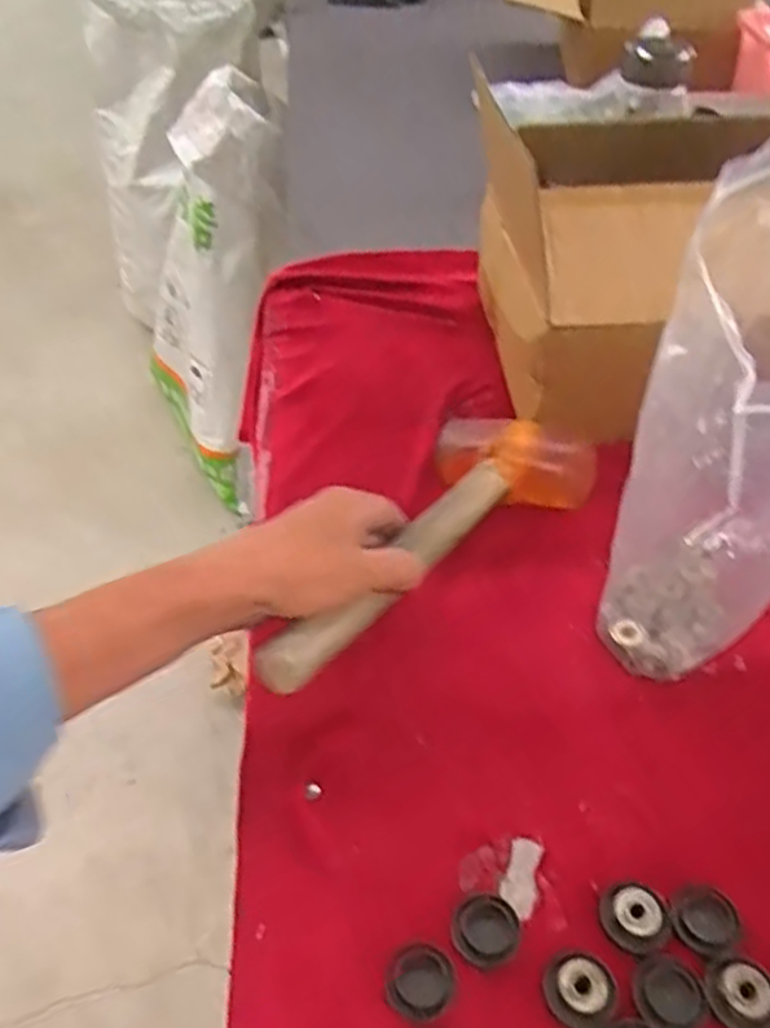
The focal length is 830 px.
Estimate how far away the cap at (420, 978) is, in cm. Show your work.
Endpoints: (419, 943), (419, 1022)
Actual size ≈ 3.6 cm
Apparent size = 1022 − 943 = 79 px
Depth = focal length × actual size ÷ apparent size = 830 × 3.6 ÷ 79 = 37.8 cm
